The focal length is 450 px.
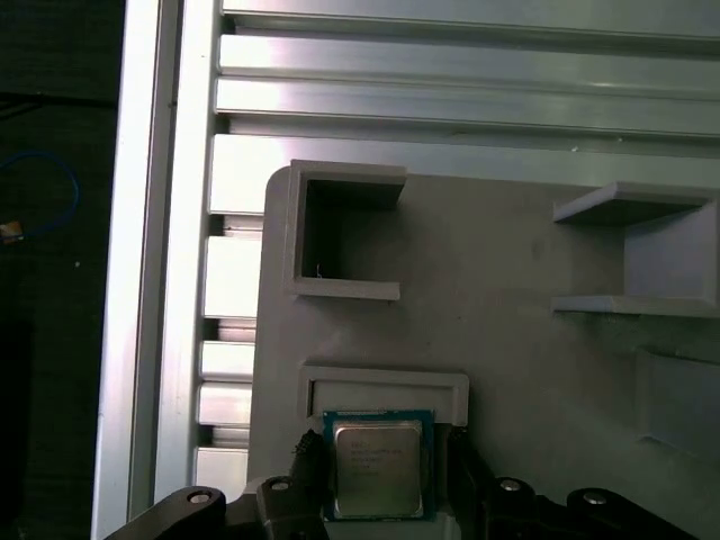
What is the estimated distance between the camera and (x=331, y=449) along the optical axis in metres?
0.147

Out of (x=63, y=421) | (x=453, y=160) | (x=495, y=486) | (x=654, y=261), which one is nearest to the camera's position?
(x=495, y=486)

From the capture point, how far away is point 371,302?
0.540 ft

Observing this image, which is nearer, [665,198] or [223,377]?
[665,198]

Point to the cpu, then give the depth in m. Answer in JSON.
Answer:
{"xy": [377, 466], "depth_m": 0.147}

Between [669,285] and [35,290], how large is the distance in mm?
1231

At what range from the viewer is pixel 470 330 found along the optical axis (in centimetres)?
16.5

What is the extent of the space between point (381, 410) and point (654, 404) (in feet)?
0.324

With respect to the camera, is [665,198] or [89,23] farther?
[89,23]

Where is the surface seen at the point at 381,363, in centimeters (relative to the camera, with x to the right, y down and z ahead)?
(0.8, 3.2, 16.3)

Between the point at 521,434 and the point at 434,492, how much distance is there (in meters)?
0.040

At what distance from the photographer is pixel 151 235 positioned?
0.172 meters

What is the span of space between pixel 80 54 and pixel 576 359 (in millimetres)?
1290

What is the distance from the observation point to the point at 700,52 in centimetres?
18.1

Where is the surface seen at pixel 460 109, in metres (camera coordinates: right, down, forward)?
(0.040, -0.066, 0.176)

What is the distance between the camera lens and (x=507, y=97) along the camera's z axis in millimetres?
177

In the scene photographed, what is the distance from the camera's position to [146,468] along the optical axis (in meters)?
0.169

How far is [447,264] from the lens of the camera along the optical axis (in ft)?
0.544
